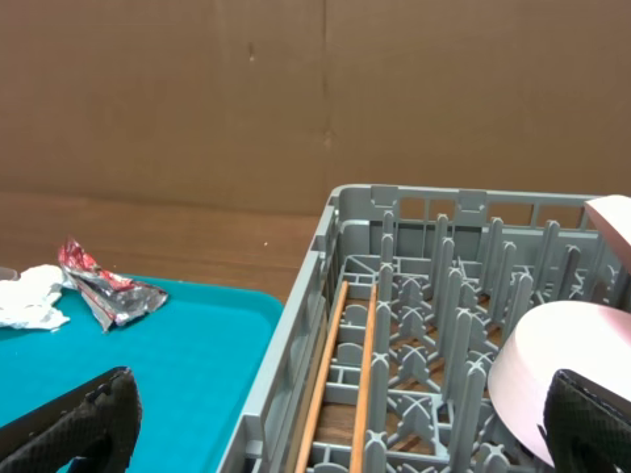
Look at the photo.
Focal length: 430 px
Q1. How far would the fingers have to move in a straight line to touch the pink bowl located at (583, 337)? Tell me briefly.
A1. 8.5 inches away.

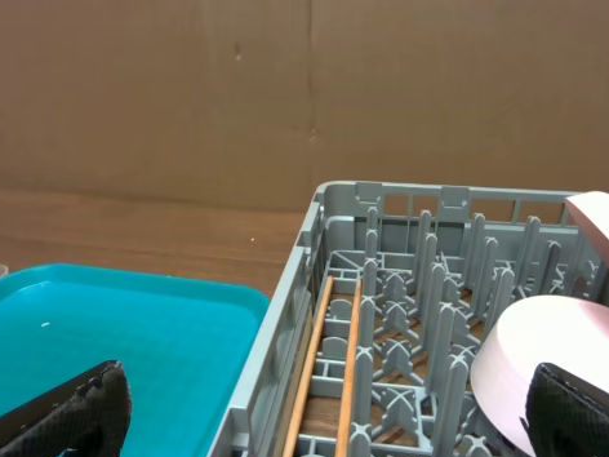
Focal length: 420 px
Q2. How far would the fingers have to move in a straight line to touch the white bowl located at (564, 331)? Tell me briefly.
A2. 8.5 inches away.

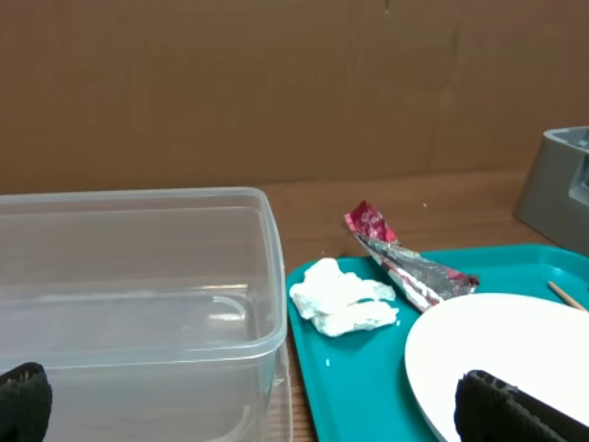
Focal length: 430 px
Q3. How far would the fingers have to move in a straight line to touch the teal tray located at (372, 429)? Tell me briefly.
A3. 8.3 inches away.

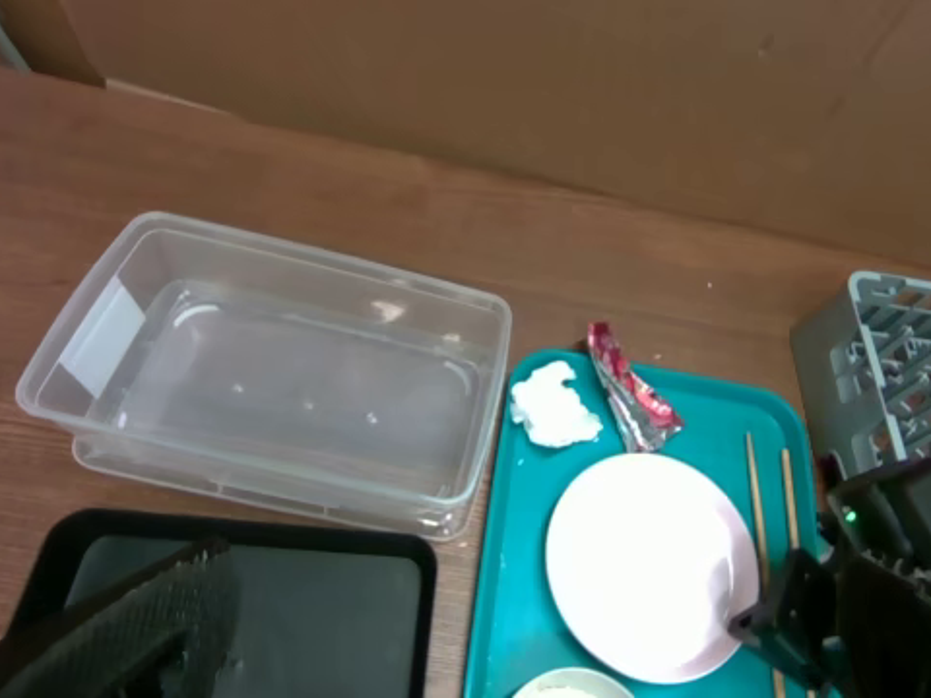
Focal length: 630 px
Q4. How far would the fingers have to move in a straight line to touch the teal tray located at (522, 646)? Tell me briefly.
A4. 17.5 inches away.

